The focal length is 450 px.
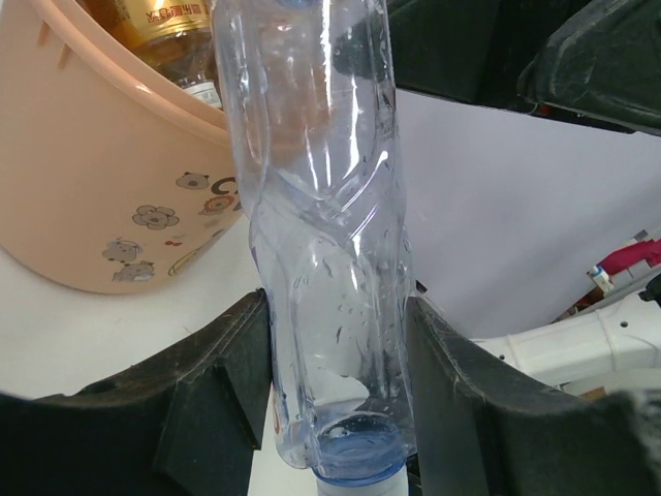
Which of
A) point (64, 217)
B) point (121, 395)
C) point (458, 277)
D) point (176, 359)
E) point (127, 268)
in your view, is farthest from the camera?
point (458, 277)

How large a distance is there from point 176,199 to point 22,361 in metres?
0.18

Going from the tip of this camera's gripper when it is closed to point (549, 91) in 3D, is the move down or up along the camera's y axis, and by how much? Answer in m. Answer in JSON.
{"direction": "up", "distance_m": 0.053}

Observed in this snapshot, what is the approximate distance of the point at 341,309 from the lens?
141mm

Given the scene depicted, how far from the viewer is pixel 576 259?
760 mm

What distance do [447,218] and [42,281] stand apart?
1.885ft

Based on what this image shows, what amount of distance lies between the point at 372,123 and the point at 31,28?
230 mm

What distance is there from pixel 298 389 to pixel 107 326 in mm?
333

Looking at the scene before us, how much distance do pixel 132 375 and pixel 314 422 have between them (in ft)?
0.23

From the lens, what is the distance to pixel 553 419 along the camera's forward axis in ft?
0.13

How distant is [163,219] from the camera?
0.34 meters

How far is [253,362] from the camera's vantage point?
0.11 metres

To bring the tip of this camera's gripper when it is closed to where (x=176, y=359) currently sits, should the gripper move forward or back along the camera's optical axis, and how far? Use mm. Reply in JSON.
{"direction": "back", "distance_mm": 59}

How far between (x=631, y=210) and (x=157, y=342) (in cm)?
72.0

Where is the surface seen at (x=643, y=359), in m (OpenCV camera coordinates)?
(0.302, 0.107, 0.410)

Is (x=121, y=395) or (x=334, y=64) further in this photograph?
(x=334, y=64)

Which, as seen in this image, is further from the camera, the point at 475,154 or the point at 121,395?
the point at 475,154

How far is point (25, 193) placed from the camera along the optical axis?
0.34 metres

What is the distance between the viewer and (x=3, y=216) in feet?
1.19

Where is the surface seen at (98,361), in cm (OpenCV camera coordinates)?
(-19.6, 9.6, 38.8)

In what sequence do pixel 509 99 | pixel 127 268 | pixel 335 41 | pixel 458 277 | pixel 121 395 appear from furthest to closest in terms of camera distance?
pixel 458 277
pixel 127 268
pixel 509 99
pixel 335 41
pixel 121 395

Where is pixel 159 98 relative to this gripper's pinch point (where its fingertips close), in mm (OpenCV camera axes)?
(-99, -102, 107)

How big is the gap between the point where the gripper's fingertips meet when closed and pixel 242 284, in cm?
40.8

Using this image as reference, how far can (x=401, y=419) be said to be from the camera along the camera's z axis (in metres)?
0.14

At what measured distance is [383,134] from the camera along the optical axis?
148mm

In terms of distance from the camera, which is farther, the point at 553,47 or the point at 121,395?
the point at 553,47

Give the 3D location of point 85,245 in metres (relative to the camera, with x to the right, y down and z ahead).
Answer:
(-0.191, -0.002, 0.358)
